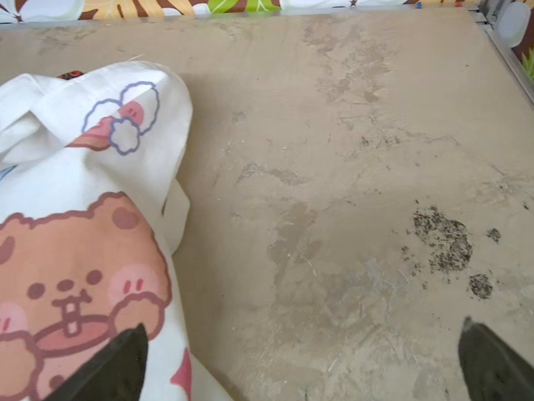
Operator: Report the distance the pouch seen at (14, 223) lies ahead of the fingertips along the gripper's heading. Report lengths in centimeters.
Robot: Around 8.6 centimetres forward.
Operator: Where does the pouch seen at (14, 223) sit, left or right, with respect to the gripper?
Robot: I'd say left.
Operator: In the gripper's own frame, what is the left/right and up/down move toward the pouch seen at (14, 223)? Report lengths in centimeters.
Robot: You'd move 16.3 centimetres left and 2.4 centimetres down.
